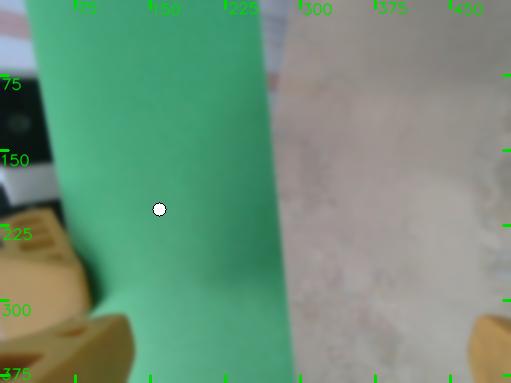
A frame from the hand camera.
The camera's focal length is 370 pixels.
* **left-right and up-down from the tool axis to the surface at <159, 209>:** Left by 45 mm; up by 16 mm.
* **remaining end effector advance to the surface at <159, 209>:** 35 mm.
